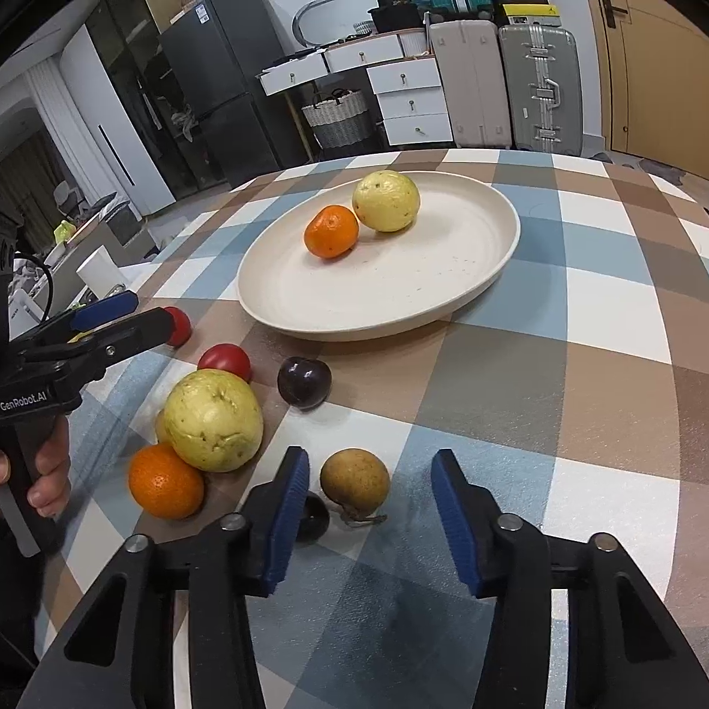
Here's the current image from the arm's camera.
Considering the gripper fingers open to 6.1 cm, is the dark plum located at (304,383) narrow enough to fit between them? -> yes
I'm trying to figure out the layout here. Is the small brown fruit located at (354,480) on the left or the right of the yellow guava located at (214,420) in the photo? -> right
